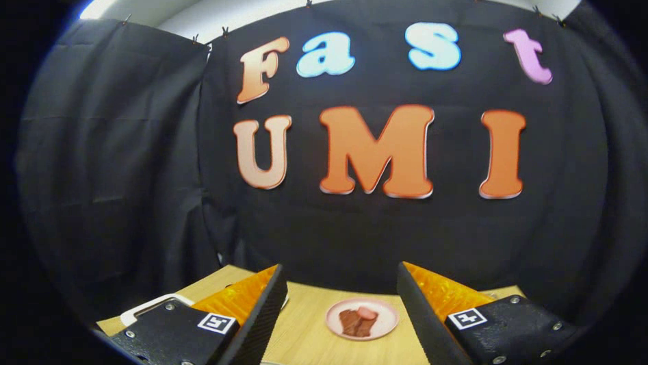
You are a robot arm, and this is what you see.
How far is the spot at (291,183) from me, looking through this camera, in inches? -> roughly 32.7in
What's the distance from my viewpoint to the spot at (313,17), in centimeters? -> roughly 74.2cm
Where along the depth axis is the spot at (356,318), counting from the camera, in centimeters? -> roughly 47.4cm
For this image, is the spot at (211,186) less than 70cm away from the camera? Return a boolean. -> false
